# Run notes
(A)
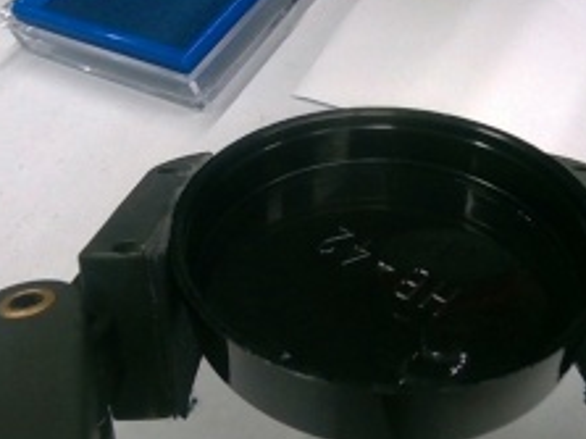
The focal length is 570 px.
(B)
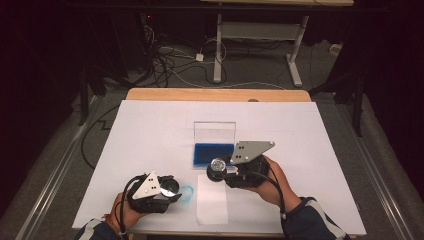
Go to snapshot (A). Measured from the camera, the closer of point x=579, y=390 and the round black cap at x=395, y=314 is the round black cap at x=395, y=314.
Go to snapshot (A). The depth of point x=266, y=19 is 20.2cm.
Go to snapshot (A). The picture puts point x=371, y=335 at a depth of 7.4cm.
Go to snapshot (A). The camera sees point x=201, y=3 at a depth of 19.8cm.
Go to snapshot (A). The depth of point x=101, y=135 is 19.1cm.
